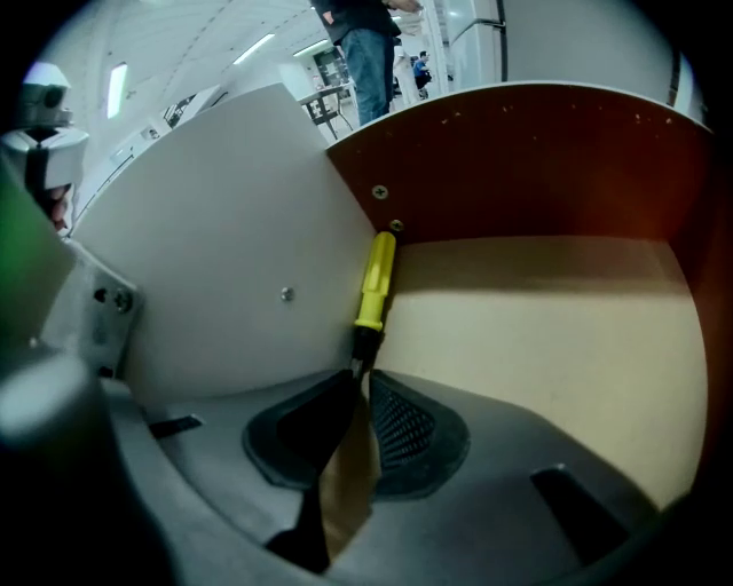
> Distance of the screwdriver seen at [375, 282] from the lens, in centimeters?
12.5
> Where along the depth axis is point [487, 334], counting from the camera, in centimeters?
8.8
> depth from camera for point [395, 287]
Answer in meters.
0.139
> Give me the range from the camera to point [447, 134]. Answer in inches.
2.7
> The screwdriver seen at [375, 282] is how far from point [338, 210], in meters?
0.057
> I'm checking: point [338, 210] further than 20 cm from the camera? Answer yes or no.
no
